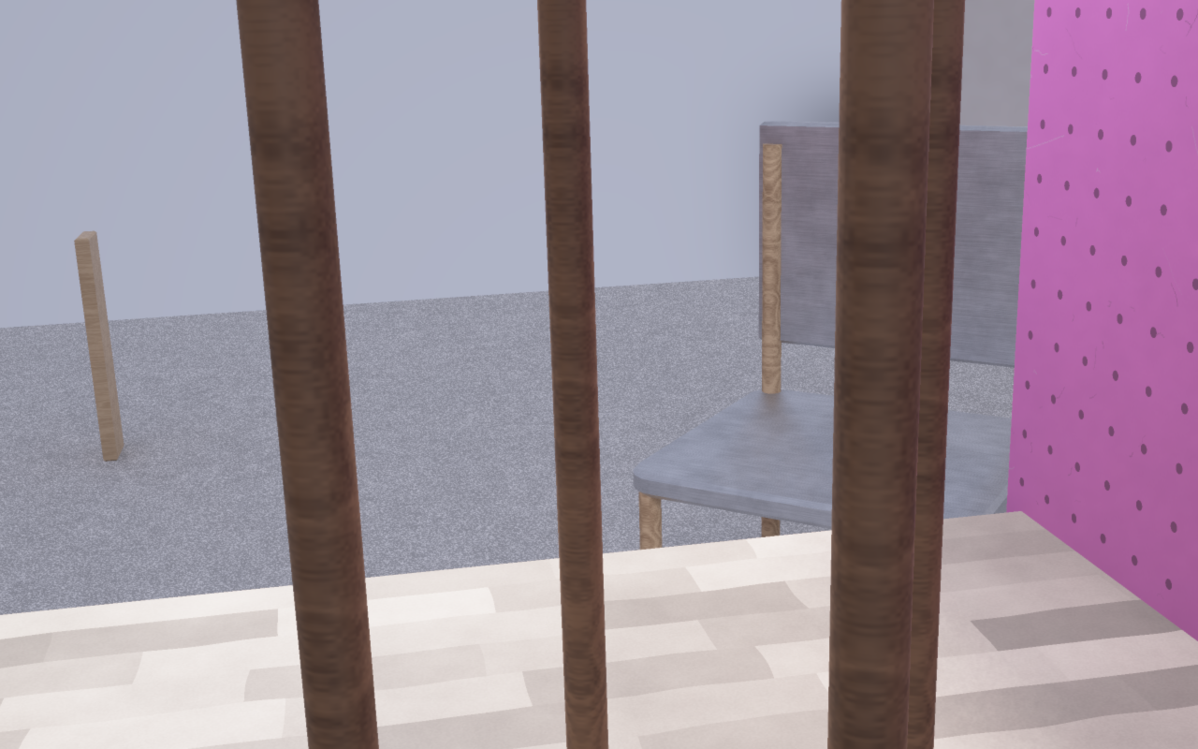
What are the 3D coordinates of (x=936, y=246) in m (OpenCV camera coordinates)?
(0.061, -0.023, 0.247)

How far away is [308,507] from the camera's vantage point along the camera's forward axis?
0.557 ft

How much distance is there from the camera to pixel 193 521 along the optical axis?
2834 mm

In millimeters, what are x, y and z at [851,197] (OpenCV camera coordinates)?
(26, -18, 142)

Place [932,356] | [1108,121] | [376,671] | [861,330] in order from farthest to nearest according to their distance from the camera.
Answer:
[1108,121] > [376,671] > [932,356] > [861,330]

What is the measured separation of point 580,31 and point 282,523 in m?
2.654

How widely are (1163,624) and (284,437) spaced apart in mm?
358

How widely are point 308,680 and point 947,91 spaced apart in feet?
0.482

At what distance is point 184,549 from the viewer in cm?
268.9

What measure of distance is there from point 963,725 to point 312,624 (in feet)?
0.856

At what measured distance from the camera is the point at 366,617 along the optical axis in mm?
178

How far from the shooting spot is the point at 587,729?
0.295 m

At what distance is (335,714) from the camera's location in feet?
0.582

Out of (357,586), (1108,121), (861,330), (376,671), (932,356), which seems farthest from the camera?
(1108,121)

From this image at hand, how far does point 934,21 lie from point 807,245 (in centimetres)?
170.6

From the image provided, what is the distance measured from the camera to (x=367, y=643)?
0.586 ft

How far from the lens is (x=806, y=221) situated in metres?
1.914

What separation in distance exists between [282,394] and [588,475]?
0.393 feet

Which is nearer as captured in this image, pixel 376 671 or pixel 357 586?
pixel 357 586

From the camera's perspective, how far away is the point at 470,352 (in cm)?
410.6

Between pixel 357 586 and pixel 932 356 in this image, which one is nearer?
pixel 357 586

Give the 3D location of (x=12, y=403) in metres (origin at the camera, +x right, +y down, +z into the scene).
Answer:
(-1.592, 0.080, 3.712)
